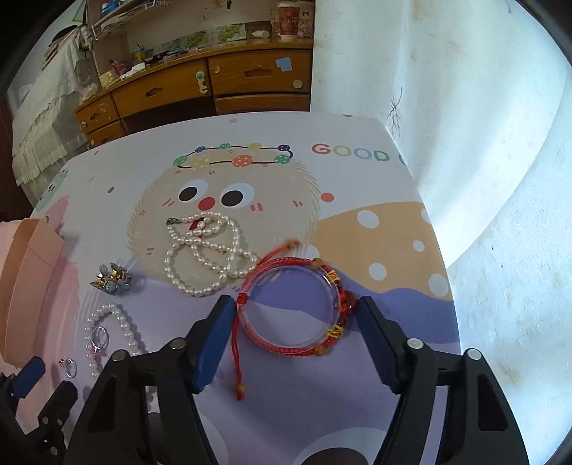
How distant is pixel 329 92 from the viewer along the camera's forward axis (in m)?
0.307

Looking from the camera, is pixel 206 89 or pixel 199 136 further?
pixel 206 89

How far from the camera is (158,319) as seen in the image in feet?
0.390

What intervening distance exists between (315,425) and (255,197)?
0.544 feet

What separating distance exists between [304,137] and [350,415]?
253 millimetres

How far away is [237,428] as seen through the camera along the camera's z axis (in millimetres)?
87

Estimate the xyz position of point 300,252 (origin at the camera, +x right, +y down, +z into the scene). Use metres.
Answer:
(0.004, 0.004, 0.146)

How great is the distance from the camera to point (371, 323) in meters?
0.093

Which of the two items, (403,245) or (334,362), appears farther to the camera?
(403,245)

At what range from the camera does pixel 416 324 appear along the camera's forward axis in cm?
11.8

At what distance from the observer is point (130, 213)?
0.169 metres

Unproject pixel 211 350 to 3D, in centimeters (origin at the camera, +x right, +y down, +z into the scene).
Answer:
(-3.4, 4.2, 7.6)

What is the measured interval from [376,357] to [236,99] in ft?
2.677

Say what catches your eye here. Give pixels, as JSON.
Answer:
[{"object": "white wall", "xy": [483, 143]}, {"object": "clear ring", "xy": [293, 308]}]

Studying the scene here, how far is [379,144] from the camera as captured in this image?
0.223 m

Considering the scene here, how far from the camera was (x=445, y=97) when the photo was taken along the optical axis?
110 millimetres

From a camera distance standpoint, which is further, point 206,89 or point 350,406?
point 206,89

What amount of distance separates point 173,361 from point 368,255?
130 millimetres
